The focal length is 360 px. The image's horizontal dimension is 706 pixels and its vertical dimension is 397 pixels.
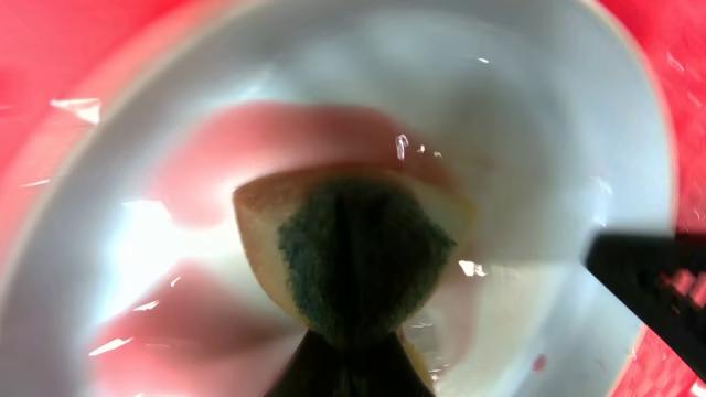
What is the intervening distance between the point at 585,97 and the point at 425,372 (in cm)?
10.0

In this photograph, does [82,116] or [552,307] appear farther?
[552,307]

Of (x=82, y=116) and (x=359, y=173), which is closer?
(x=82, y=116)

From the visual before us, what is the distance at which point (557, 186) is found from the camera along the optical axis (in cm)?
11.6

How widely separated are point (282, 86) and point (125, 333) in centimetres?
6.9

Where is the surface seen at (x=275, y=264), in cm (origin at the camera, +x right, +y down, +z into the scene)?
(-1.9, 1.6, 8.8)

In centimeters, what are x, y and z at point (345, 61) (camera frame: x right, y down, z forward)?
(-0.2, -3.1, 8.1)

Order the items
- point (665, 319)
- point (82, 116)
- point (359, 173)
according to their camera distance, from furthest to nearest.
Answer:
1. point (665, 319)
2. point (359, 173)
3. point (82, 116)

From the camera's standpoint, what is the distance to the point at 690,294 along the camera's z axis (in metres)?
0.12

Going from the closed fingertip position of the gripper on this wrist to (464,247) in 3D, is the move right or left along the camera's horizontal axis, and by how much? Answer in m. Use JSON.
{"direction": "right", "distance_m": 0.035}

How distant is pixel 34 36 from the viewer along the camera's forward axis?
0.198 ft

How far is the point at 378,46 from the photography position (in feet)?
0.27

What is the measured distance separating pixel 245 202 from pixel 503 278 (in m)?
0.09

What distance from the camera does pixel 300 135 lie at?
8.3 cm

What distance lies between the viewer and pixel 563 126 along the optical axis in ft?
0.35

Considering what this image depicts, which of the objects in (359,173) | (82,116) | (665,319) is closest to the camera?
(82,116)

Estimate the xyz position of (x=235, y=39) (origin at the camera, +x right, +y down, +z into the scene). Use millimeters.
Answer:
(-24, -32, 71)

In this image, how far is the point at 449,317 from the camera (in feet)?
0.38

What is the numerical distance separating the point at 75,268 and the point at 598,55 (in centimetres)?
14.7

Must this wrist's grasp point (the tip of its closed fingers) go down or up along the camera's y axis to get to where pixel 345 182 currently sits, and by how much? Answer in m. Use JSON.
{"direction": "up", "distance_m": 0.038}

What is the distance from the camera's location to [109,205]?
74 mm

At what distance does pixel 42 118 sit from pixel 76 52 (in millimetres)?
14

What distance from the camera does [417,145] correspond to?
93 millimetres

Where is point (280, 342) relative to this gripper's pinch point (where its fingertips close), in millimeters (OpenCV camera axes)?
(-19, 5, 2)

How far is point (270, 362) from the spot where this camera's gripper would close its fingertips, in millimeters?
24

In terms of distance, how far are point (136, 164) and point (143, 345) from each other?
0.04 metres

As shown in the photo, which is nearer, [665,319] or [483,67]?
[483,67]
